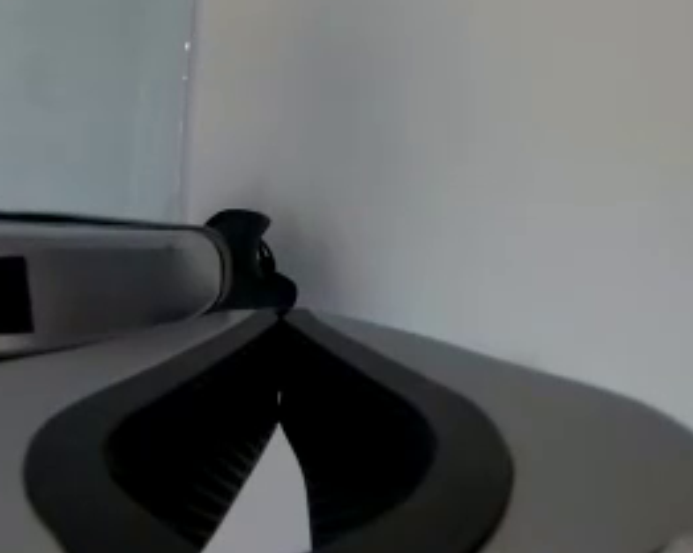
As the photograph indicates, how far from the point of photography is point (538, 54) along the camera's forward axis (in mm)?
619

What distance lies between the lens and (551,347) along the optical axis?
73.8cm

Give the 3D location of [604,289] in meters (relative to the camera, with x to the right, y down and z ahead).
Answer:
(0.418, 0.046, 0.643)

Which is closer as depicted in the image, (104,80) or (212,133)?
(104,80)

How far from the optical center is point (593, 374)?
2.240 feet

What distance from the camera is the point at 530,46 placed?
0.62m

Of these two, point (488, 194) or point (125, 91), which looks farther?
point (125, 91)

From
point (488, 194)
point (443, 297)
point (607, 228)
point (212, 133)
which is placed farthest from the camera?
point (212, 133)

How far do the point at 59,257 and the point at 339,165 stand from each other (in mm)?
1071

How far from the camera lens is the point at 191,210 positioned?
52.03 inches

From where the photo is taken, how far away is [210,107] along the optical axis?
1246mm

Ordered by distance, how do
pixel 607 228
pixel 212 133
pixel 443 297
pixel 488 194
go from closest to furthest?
pixel 607 228
pixel 488 194
pixel 443 297
pixel 212 133

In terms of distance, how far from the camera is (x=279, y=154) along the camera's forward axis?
134.4 cm

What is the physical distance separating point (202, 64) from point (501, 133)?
102.6cm

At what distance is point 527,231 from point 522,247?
3.2 cm

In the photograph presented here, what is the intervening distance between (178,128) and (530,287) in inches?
44.52

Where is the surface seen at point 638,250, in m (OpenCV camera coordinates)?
(0.453, -0.008, 0.588)

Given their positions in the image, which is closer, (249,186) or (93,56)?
(93,56)

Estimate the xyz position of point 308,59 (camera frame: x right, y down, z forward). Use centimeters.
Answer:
(-11.0, -67.9, 113.7)

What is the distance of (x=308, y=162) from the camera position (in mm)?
1217

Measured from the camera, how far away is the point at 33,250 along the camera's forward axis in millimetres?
75

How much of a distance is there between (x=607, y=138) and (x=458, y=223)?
1.108ft

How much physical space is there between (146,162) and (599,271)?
1246 millimetres
